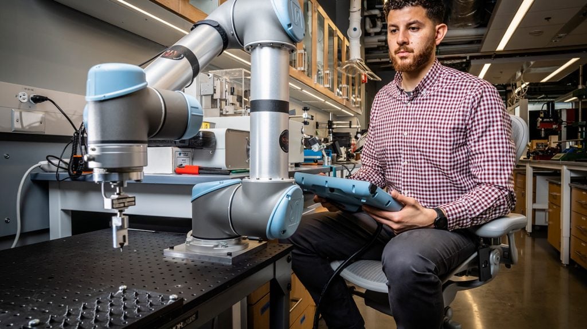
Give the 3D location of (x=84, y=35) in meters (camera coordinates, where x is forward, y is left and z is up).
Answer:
(1.58, 0.88, 0.55)

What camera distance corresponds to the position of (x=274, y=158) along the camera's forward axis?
745mm

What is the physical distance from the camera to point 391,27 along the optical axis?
1325 mm

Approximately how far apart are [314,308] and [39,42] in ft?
5.37

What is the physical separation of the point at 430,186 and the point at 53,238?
4.53 ft

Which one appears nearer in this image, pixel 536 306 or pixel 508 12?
pixel 536 306

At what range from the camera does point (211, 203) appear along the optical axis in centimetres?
79

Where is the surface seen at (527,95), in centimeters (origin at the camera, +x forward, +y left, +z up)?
(996, -624, 184)

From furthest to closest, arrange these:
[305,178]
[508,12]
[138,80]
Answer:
[508,12] > [305,178] > [138,80]

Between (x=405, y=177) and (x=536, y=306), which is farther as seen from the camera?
(x=536, y=306)

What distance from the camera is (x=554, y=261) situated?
3090mm

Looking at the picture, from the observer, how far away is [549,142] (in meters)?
5.83

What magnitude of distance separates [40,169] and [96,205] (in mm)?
297

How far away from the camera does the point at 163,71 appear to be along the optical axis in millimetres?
698

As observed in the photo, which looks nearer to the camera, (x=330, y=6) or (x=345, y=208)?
(x=345, y=208)

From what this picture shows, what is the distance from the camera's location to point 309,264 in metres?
1.13

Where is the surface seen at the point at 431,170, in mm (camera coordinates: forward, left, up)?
(1209, -449, -19)

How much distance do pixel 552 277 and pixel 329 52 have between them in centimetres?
269

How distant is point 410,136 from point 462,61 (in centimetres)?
656

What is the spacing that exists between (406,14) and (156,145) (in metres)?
0.96

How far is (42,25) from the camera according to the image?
1419mm

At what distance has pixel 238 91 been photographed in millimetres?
1829

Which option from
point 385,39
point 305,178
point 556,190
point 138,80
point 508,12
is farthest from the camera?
point 385,39
